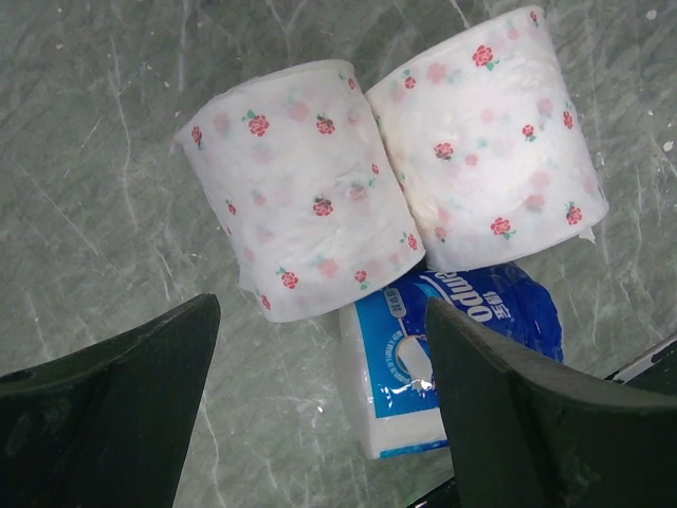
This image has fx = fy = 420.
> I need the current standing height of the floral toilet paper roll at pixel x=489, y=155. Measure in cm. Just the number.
10.5
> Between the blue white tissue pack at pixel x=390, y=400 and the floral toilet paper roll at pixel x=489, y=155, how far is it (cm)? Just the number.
13.3
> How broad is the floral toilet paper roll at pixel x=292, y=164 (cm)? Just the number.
9.4
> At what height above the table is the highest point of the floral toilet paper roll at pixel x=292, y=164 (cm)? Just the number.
10.9
